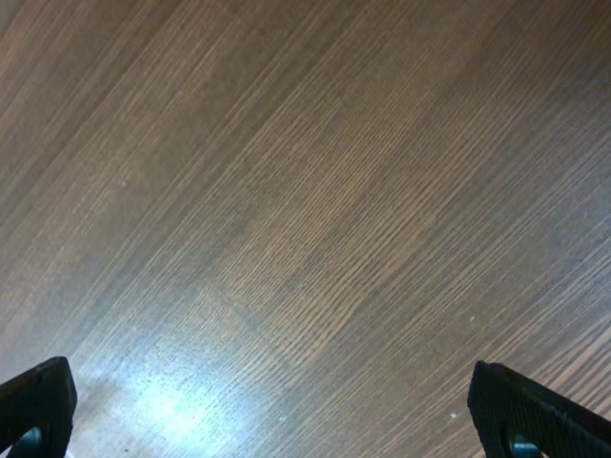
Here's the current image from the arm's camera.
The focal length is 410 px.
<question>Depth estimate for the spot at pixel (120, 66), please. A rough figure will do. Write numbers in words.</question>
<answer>Thirty-three centimetres.</answer>
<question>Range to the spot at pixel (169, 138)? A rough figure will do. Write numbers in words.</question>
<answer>Thirty-two centimetres.</answer>
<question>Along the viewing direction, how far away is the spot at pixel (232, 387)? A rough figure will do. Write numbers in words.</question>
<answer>Thirty-one centimetres.</answer>
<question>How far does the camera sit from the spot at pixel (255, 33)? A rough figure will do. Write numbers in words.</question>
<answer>Thirty-one centimetres.</answer>
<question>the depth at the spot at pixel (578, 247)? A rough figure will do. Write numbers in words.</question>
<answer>Twenty-seven centimetres.</answer>
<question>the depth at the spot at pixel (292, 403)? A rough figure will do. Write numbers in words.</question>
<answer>Thirty-one centimetres.</answer>
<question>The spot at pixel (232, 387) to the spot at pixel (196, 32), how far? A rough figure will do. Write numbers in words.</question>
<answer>Twenty-eight centimetres.</answer>
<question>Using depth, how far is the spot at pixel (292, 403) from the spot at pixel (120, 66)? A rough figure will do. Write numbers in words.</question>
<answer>Thirty centimetres.</answer>
